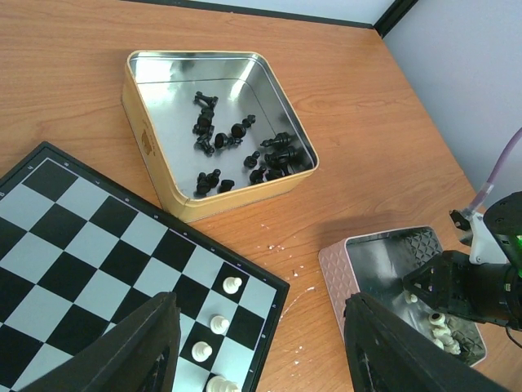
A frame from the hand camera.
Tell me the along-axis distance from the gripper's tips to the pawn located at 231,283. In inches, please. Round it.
About 7 inches.
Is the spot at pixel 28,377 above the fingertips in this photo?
No.
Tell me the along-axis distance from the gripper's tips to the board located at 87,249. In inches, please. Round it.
About 6 inches.
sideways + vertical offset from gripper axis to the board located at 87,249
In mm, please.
You'd move 151 millimetres left and 84 millimetres down.
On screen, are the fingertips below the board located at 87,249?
Yes.
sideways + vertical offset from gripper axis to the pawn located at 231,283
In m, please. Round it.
Move 0.03 metres left and 0.13 metres down.
